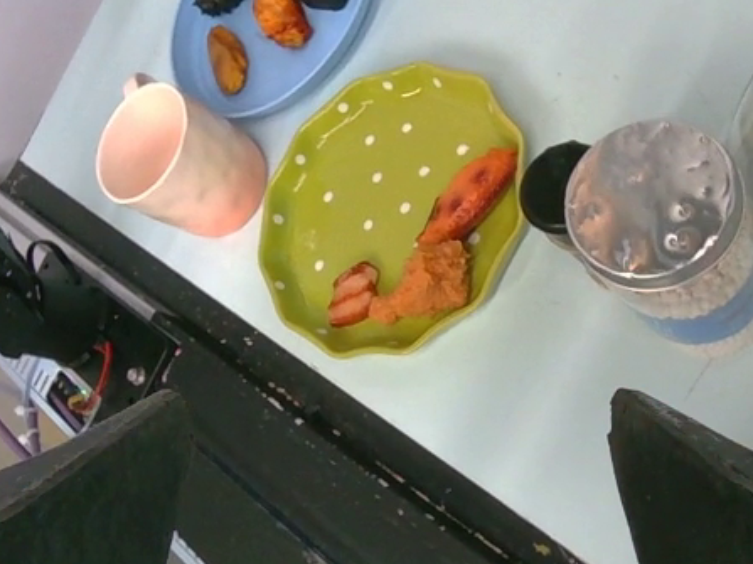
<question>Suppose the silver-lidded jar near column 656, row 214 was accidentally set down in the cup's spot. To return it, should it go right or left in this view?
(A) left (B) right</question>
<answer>(B)</answer>
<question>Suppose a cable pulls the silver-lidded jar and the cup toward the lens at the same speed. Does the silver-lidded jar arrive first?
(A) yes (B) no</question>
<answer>(A)</answer>
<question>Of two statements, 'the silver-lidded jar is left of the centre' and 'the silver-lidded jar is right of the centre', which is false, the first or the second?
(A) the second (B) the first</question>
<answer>(B)</answer>
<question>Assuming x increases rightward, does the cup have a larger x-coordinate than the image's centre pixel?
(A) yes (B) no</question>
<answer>(B)</answer>
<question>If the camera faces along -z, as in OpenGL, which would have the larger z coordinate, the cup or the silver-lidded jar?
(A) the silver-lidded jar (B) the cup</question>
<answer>(A)</answer>
